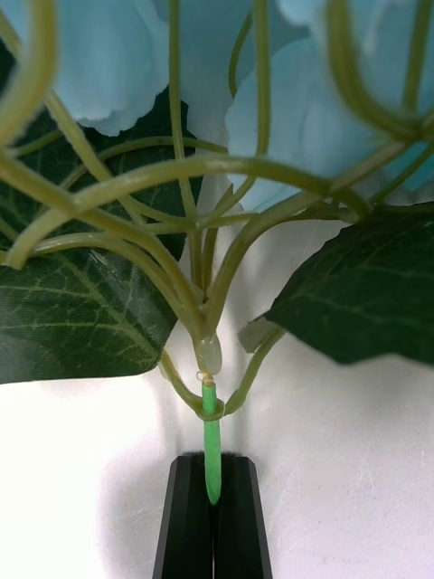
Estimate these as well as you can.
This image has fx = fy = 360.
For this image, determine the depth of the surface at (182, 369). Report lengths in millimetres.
It's 97 mm away.
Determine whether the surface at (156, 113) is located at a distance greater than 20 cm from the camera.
nope
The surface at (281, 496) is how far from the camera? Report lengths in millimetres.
Depth: 103 mm.
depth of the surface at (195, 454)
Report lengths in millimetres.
It's 101 mm away.
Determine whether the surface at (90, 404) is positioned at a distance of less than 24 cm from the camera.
yep
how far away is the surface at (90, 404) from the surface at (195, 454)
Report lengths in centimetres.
3.3 cm or so.
